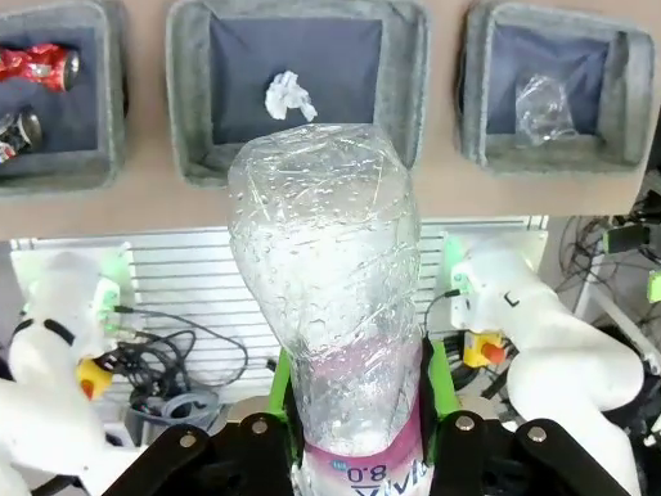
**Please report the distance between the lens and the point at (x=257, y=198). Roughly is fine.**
Roughly 11 centimetres.

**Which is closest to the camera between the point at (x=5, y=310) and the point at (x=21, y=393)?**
The point at (x=21, y=393).

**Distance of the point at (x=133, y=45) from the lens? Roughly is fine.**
Roughly 49 centimetres.

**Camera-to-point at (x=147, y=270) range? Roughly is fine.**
Roughly 80 centimetres.

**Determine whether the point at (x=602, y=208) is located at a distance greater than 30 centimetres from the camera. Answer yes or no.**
Yes.

